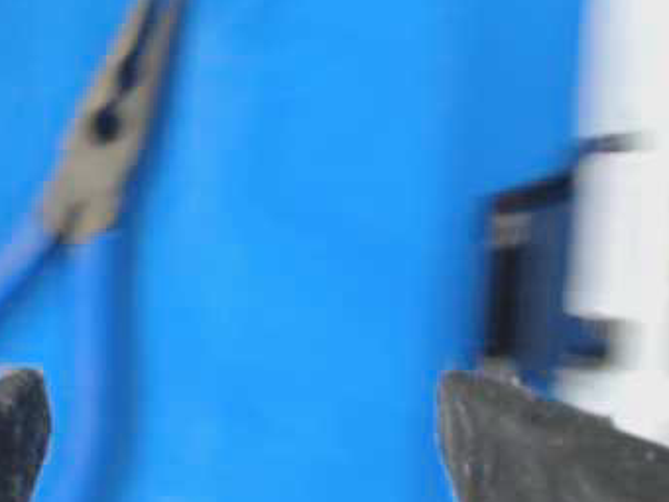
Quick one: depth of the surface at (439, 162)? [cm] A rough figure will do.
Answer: 32 cm.
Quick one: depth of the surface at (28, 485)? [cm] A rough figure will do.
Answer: 14 cm.
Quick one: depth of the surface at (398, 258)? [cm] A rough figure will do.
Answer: 32 cm.
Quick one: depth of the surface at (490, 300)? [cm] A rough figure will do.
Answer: 31 cm.
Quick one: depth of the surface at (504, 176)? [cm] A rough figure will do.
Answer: 32 cm.
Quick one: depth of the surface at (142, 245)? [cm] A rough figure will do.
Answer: 31 cm.
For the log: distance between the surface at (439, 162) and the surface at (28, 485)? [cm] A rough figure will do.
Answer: It's about 19 cm.
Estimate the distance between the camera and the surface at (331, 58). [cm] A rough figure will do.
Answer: I'd estimate 32 cm.
